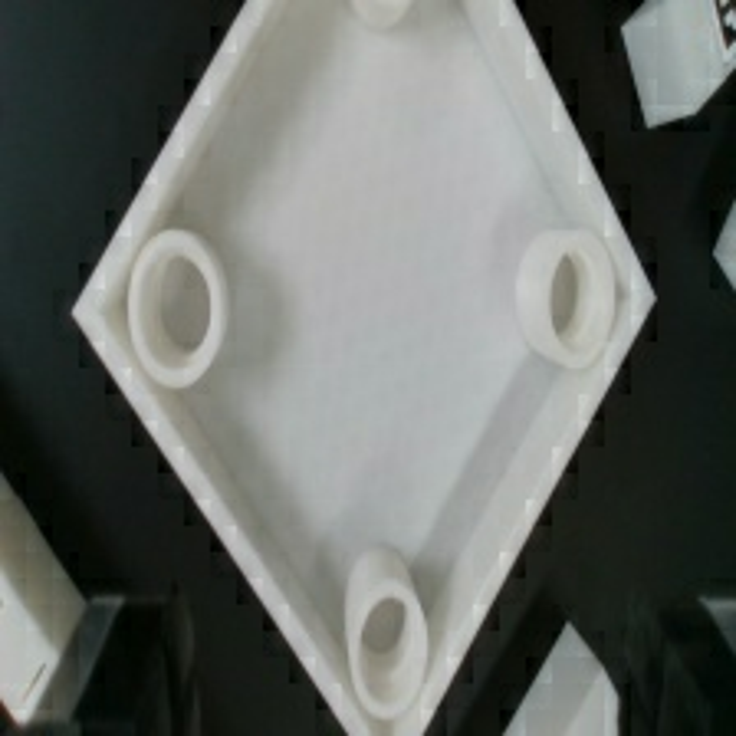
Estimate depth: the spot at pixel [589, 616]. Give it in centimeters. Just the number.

26.0

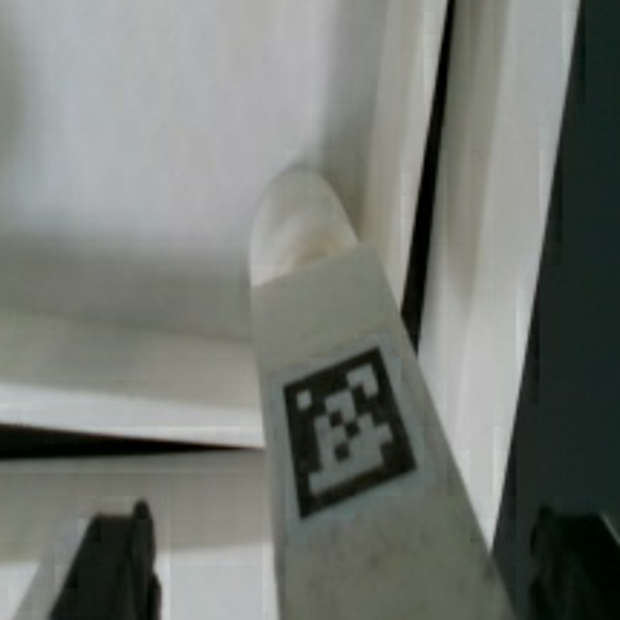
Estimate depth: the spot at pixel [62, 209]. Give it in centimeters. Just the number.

13.3

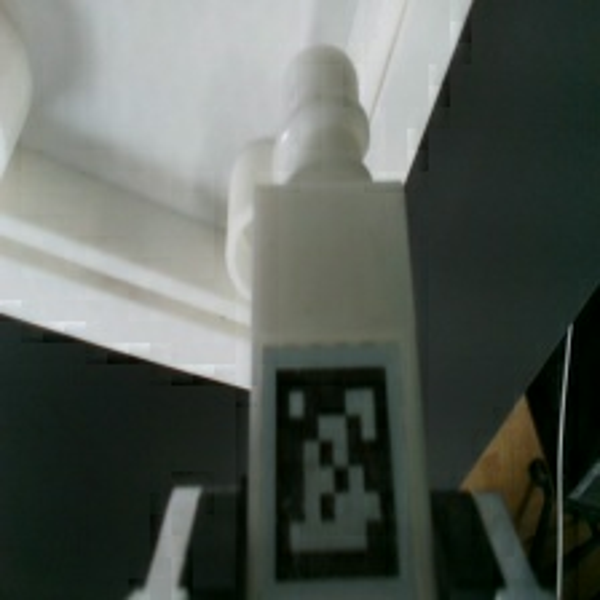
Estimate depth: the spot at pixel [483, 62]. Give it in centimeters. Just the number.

18.3

